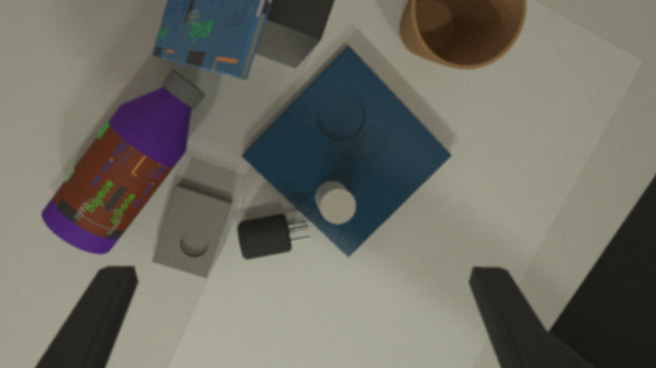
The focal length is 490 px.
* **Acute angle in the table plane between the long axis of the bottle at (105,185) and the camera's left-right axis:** 51 degrees
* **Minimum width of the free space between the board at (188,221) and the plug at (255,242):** 10 mm
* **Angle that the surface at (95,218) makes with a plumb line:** 72 degrees
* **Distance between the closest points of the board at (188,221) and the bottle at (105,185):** 10 mm
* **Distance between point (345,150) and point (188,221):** 139 mm
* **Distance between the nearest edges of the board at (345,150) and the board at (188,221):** 32 mm
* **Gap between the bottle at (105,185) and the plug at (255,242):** 67 mm
